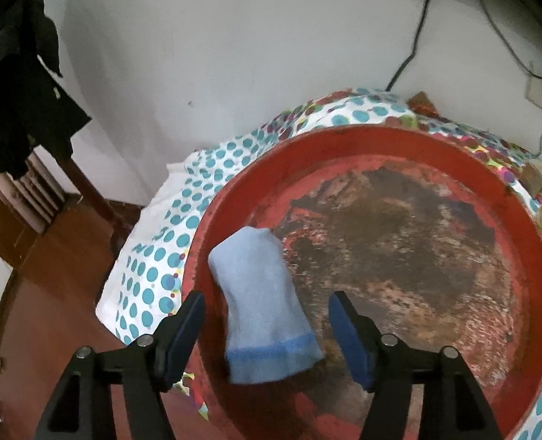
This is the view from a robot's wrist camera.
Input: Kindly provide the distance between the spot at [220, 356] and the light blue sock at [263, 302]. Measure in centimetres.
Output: 4.5
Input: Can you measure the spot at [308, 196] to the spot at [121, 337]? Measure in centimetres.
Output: 37.2
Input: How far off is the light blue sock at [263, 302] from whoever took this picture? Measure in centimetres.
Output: 11.5
